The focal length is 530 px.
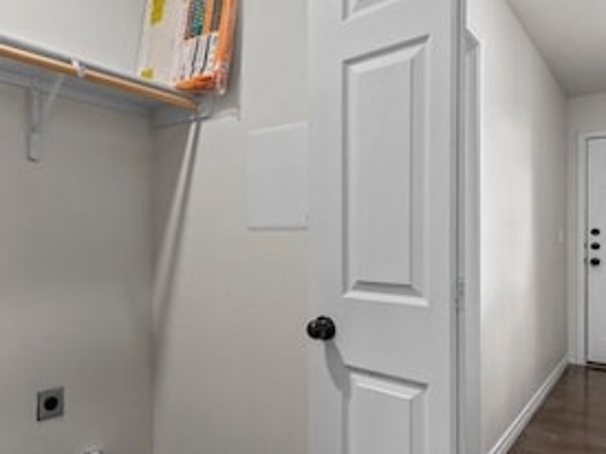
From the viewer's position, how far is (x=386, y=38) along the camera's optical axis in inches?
55.1

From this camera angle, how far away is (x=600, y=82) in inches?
204

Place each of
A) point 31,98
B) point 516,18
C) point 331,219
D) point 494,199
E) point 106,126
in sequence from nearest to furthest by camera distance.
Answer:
point 331,219 < point 31,98 < point 106,126 < point 494,199 < point 516,18

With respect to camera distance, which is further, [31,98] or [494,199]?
[494,199]

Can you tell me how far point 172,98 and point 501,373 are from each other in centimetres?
221

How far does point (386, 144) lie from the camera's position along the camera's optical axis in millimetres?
1396

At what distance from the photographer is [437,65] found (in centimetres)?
132

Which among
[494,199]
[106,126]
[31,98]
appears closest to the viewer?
[31,98]

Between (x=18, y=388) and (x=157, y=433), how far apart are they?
0.75 m

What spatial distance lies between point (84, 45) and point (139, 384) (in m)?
1.50

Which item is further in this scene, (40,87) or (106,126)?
(106,126)

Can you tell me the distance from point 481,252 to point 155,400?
5.33 ft

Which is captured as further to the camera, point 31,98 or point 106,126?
point 106,126

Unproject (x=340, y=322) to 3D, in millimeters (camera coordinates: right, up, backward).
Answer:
(77, -257, -1467)

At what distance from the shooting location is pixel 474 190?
2567 mm

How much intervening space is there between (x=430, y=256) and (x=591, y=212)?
4.69 m

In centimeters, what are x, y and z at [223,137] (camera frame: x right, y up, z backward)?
(-35, 36, -215)

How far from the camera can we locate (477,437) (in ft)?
8.68

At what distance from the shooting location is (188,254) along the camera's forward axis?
2.25 m

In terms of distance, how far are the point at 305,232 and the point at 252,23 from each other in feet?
2.80

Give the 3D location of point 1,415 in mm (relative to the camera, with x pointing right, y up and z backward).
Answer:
(-1092, -685, -1696)

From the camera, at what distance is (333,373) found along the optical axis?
4.85 ft

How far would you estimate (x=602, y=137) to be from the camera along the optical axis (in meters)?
5.47
